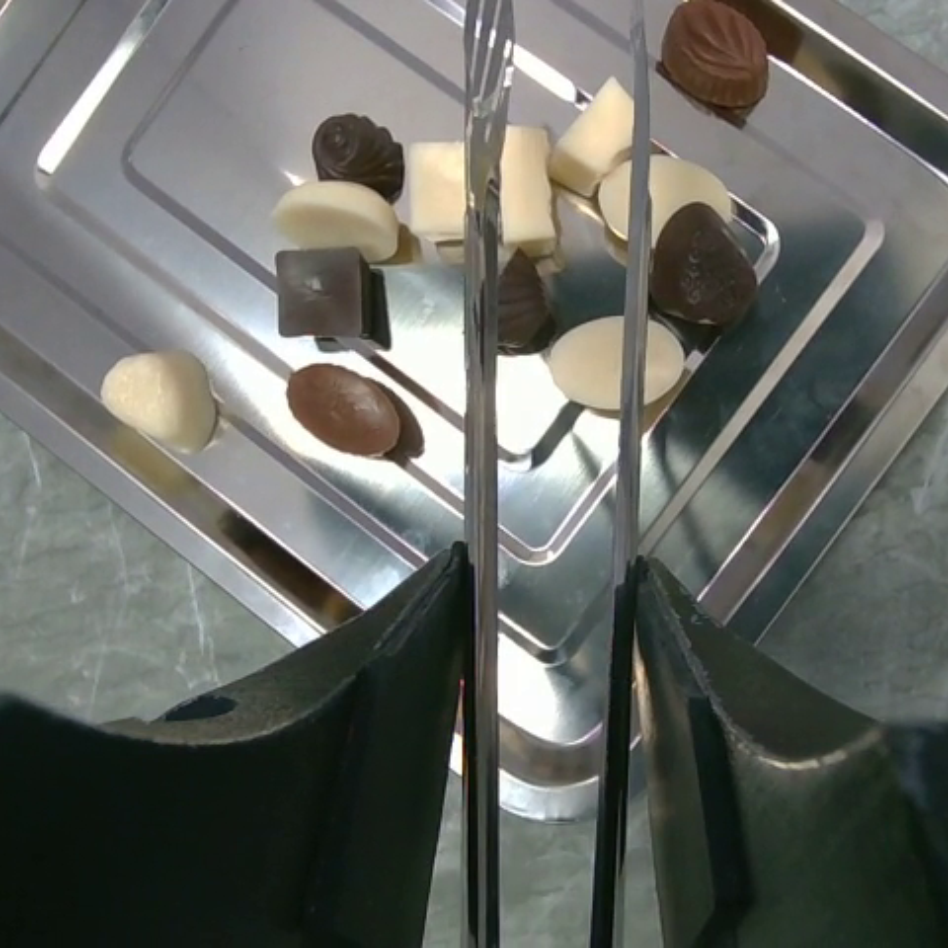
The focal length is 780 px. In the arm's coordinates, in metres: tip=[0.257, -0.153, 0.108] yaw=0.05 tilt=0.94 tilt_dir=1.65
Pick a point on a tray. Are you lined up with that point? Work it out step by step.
Tray: at (131, 147)
Spot straight below the gripper: (576, 551)
Error right in the picture ≈ -0.152 m
Error up in the picture ≈ 0.135 m
Picture right, in the arm's axes = (cos(yaw), sin(yaw)) = (cos(0.05), sin(0.05)) = (0.999, 0.050)
Picture up, in the arm's axes = (-sin(yaw), cos(yaw)) = (-0.050, 0.999)
Move = error right × picture right + error up × picture up = -0.152 × (0.999, 0.050) + 0.135 × (-0.050, 0.999) = (-0.159, 0.127) m
Target = tip + move = (0.257, -0.153) + (-0.159, 0.127) = (0.098, -0.026) m
Length of the move = √((-0.159)² + 0.127²) = 0.203 m
Lined up (within 0.02 m)? 0.203 ≥ 0.02, so no
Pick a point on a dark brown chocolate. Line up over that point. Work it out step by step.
Dark brown chocolate: at (700, 267)
Spot straight below the gripper: (576, 551)
Error right in the picture ≈ 0.036 m
Error up in the picture ≈ 0.083 m
Picture right, in the arm's axes = (cos(yaw), sin(yaw)) = (cos(0.05), sin(0.05)) = (0.999, 0.050)
Picture up, in the arm's axes = (-sin(yaw), cos(yaw)) = (-0.050, 0.999)
Move = error right × picture right + error up × picture up = 0.036 × (0.999, 0.050) + 0.083 × (-0.050, 0.999) = (0.032, 0.085) m
Target = tip + move = (0.257, -0.153) + (0.032, 0.085) = (0.289, -0.068) m
Length of the move = √(0.032² + 0.085²) = 0.091 m
Already lined up (within 0.02 m)? 0.091 ≥ 0.02, so no
